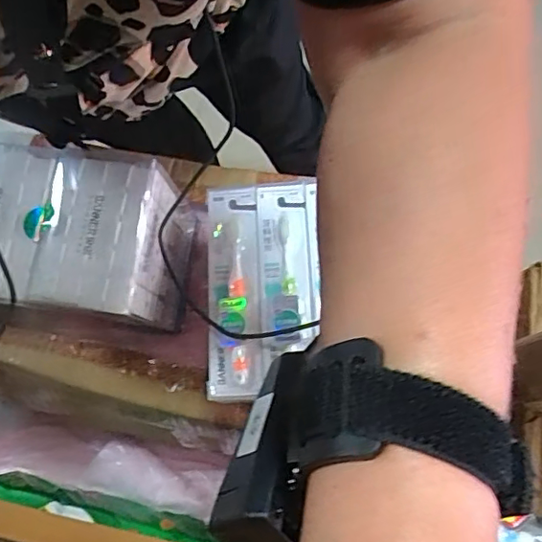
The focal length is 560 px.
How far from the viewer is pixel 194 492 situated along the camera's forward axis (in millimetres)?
894

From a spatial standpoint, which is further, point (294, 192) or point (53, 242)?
point (294, 192)

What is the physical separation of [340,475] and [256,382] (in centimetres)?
45.0

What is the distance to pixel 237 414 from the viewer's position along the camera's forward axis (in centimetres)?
69.0

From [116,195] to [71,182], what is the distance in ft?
0.253

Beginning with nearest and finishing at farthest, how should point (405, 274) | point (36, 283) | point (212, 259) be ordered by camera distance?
point (405, 274) < point (36, 283) < point (212, 259)

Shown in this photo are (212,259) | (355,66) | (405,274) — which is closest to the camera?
(405,274)

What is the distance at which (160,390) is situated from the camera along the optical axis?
728 mm

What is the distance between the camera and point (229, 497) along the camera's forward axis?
0.189 metres

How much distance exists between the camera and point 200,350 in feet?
2.426

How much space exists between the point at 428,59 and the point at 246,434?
0.151m

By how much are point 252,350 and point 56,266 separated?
0.220 m

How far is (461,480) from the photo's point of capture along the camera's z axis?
0.144 meters

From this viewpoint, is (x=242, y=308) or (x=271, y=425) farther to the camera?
(x=242, y=308)

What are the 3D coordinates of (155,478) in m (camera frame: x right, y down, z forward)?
(-0.186, 0.335, 0.900)

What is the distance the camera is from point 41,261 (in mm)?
565

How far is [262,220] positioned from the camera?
2.125 feet

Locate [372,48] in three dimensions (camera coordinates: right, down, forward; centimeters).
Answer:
(4.0, -8.8, 21.9)

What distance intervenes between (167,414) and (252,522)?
1.902ft

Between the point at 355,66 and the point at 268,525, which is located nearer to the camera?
the point at 268,525

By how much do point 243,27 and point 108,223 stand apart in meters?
0.233

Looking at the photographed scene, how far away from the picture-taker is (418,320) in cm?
16.0

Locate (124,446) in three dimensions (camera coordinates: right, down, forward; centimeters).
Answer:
(-24.2, 29.0, 91.9)
